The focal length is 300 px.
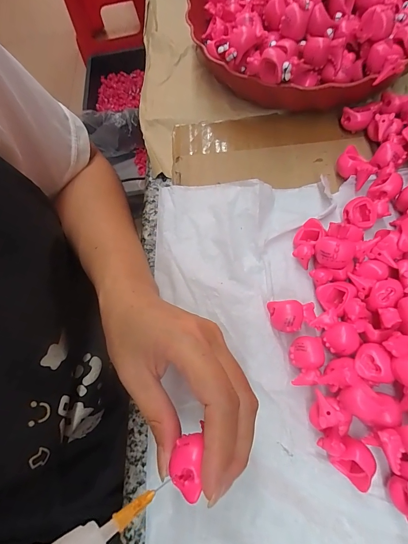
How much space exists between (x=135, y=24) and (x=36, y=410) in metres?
1.77

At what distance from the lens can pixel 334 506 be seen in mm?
182

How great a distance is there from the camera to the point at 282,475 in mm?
189

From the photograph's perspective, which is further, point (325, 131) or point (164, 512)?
point (325, 131)

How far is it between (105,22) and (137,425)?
1.99 metres

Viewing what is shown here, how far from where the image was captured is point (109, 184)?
0.970ft

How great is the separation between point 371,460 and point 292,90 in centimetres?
27.4

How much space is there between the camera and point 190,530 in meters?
0.18

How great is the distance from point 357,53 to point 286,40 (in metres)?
0.06

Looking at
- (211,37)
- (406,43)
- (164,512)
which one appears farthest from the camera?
(211,37)

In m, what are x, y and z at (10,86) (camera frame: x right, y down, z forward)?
(-0.129, -0.123, 0.199)

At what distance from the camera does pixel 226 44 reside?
10.73 inches

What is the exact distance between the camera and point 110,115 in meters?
1.07

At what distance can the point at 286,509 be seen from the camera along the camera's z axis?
0.18 m

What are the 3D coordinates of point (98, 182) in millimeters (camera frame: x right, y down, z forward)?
(-103, -86, 291)

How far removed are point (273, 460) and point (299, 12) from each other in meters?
0.33

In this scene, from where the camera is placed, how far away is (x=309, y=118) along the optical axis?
11.45 inches

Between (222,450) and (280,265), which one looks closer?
(222,450)

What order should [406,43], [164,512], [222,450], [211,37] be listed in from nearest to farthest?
[222,450] < [164,512] < [406,43] < [211,37]

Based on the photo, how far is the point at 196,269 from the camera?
0.24m

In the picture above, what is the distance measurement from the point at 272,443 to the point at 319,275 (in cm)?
11.9

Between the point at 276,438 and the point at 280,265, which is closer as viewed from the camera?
the point at 276,438

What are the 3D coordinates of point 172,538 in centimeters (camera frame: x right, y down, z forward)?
(-2.0, 16.7, 18.6)
